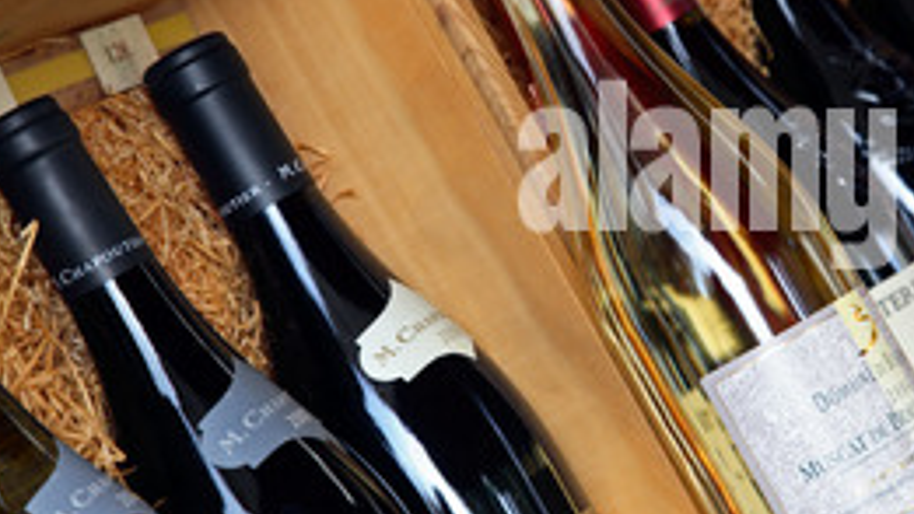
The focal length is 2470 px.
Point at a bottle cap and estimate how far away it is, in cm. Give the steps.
Position in the image: (61, 197)
Edge pixels: (8, 113), (110, 277)
Size in pixels = √((110 − 8)² + (277 − 113)²) = 193 px
Physical size ≈ 5.8 cm
Depth = focal length × physical size / size in pixels = 2470 × 5.8 / 193 = 74.2 cm
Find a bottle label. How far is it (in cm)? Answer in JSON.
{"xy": [835, 431], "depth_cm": 73.5}
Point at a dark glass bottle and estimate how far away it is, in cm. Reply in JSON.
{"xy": [411, 400], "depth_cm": 84.1}
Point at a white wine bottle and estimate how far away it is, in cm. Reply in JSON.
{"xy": [726, 302], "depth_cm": 81.8}
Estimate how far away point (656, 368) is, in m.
0.830
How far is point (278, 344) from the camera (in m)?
0.849
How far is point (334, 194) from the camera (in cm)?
84.5
